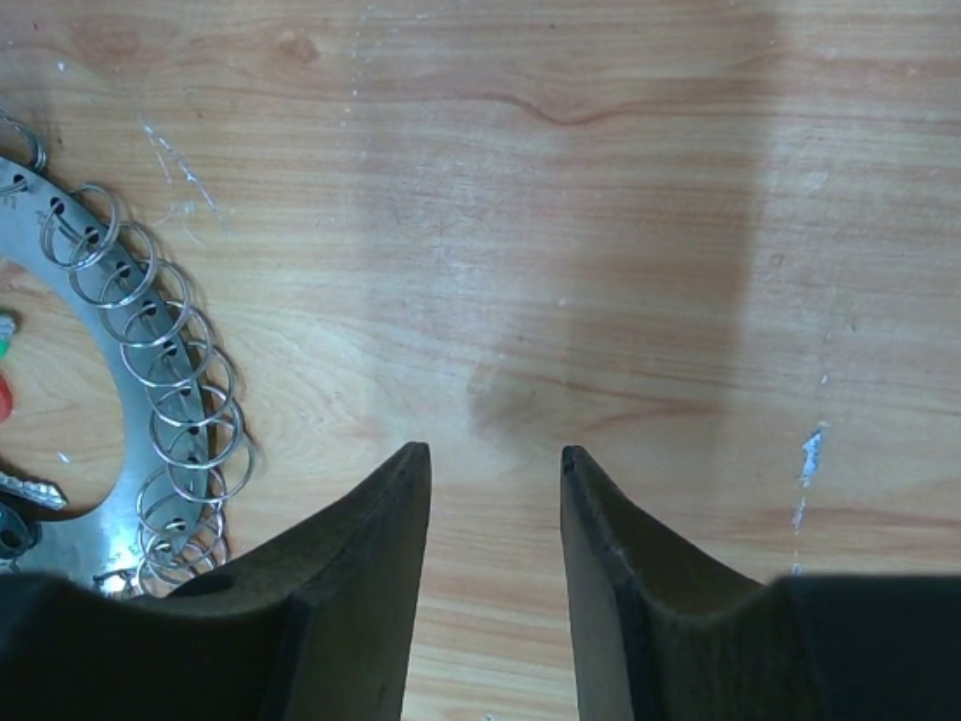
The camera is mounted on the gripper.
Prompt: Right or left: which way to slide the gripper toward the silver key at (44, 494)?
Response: left

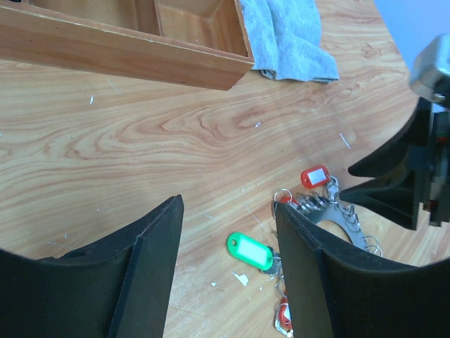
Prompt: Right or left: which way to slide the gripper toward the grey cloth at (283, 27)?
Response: right

